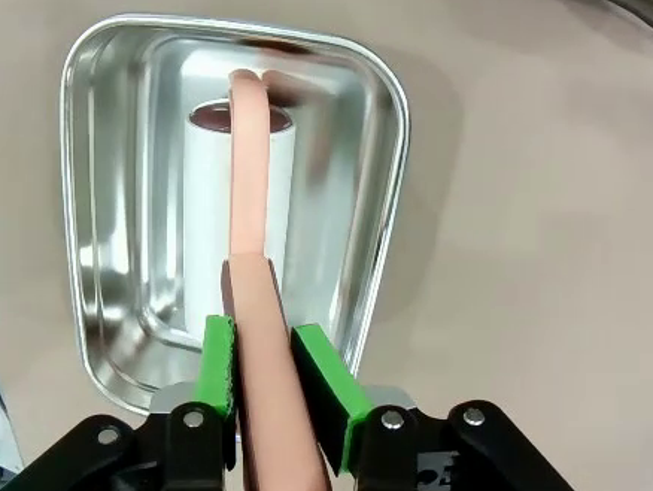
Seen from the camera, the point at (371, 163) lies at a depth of 23cm.
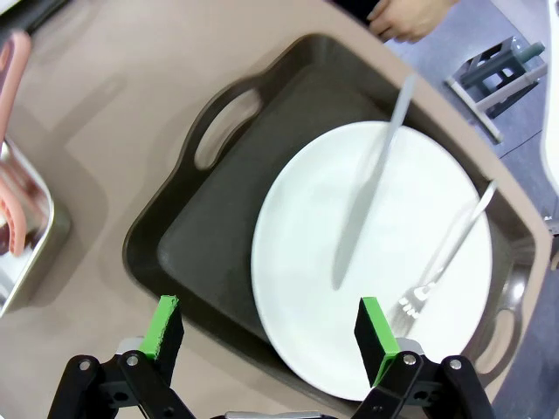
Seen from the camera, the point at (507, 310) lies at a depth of 31cm.
